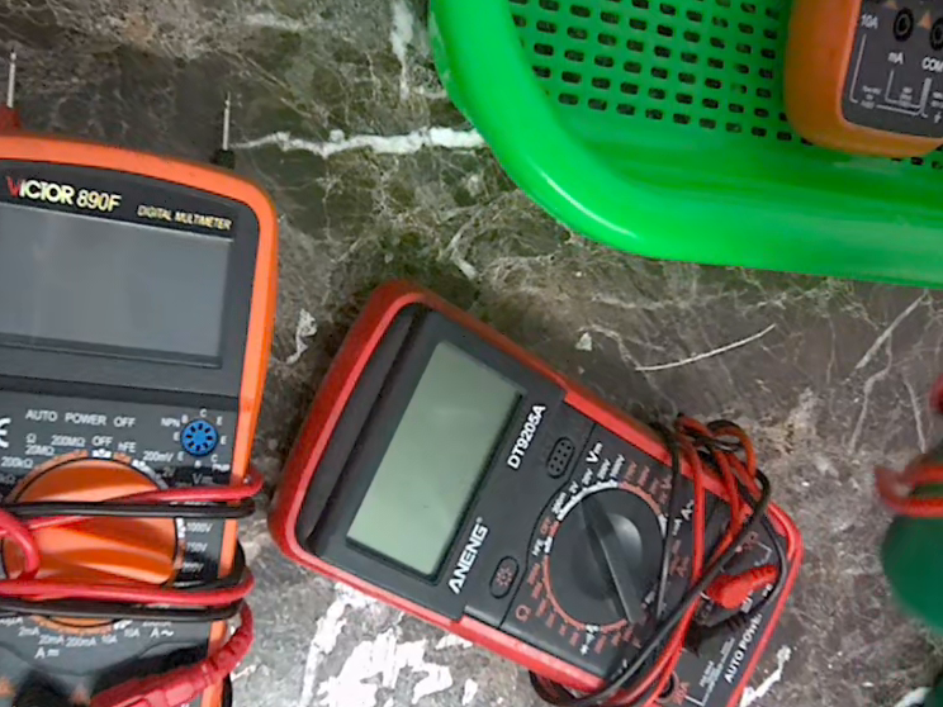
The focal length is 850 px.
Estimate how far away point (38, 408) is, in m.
0.21
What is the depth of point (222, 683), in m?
0.25
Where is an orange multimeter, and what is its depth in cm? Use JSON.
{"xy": [104, 257], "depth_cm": 20.8}
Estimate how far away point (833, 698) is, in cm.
37.8
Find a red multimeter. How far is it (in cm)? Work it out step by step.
Location: (477, 494)
Edge pixels: (485, 648), (595, 397)
Apparent size = sqrt((595 - 485)^2 + (648 - 397)^2) = 274 px
True size ≈ 8.3 cm
Depth = focal length * true size / apparent size = 850 * 8.3 / 274 = 25.7 cm
